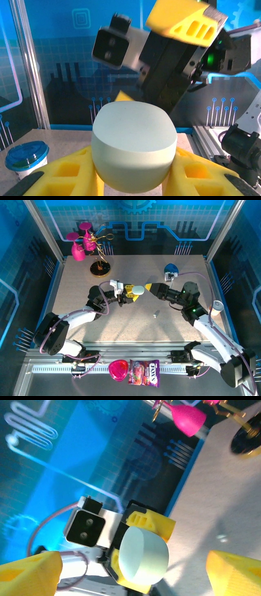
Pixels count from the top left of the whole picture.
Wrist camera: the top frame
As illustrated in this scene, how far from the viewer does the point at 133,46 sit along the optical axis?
0.201 metres

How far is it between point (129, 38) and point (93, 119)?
2.076ft

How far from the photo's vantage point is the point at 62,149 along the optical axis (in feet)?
1.927

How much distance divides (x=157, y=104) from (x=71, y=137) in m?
0.568

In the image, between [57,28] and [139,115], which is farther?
[57,28]

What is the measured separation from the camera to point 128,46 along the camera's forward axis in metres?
0.200

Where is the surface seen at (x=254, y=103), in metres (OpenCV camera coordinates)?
(0.291, 0.015, 0.370)

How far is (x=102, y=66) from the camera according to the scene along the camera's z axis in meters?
0.691

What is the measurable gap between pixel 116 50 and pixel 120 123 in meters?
0.147

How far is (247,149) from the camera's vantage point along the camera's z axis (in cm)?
34.2

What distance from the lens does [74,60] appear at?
2.286ft

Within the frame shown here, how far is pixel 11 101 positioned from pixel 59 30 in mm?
353

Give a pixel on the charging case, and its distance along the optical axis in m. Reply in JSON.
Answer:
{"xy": [132, 139], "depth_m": 0.062}

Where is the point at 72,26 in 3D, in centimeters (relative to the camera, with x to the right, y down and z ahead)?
(-23.9, -29.6, 65.4)

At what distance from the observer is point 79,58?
2.271ft

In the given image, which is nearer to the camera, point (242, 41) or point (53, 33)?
point (242, 41)

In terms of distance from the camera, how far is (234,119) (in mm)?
690
